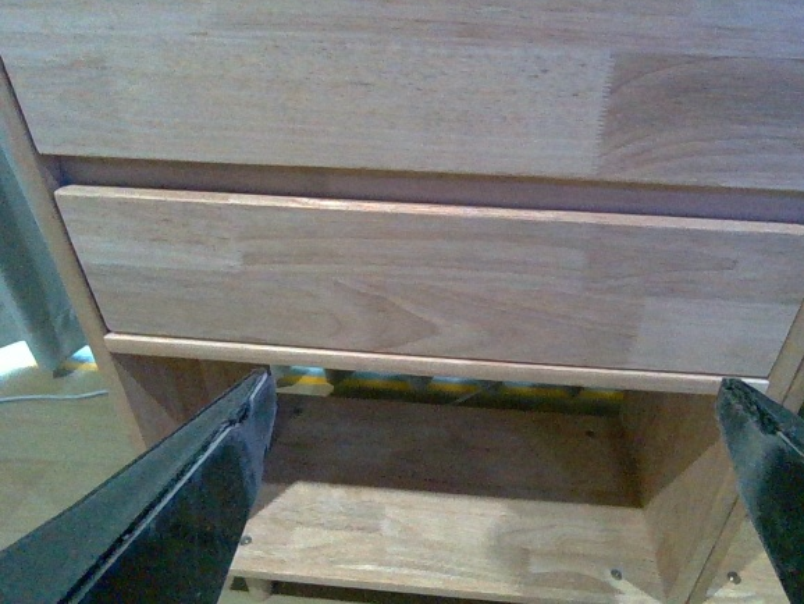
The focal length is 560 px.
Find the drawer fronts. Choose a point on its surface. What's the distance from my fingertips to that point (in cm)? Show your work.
Where the fingertips would meet: at (493, 395), depth ≈ 10.2 cm
Drawer fronts: at (417, 270), depth ≈ 40.9 cm
Ahead = object depth - fingertip depth = 40.9 - 10.2 = 30.7 cm
Right of the fingertips ≈ -2.8 cm
Down from the fingertips ≈ -2.7 cm
Total distance = sqrt(ahead^2 + right^2 + down^2) = sqrt(30.7^2 + (-2.8)^2 + (-2.7)^2) = 30.9 cm
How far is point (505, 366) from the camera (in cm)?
45.0
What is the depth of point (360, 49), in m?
0.328
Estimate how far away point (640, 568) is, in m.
0.663
